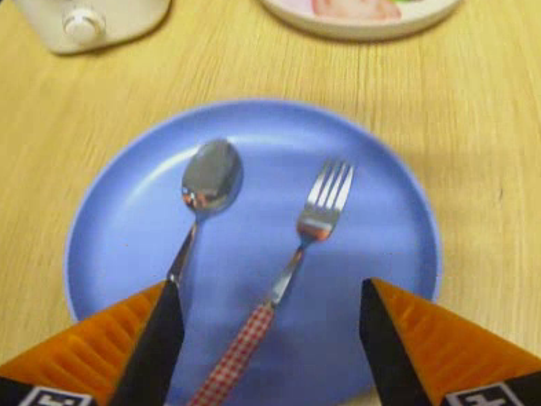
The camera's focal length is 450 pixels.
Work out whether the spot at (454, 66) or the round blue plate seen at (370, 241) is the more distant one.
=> The spot at (454, 66).
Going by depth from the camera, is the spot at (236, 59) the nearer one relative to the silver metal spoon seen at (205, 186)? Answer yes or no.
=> No.
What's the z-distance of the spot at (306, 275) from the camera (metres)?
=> 0.252 m.
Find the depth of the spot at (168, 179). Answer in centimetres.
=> 28.3 cm.
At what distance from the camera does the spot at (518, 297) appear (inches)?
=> 9.2 in.
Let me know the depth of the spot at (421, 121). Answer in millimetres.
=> 289 mm.
